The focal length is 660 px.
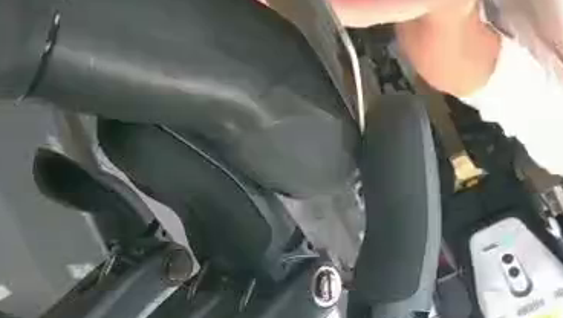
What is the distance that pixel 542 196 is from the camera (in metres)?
1.858

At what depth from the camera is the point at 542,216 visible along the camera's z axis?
1.835 meters

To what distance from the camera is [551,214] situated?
1.862 meters

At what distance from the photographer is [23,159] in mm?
1322

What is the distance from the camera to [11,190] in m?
1.271
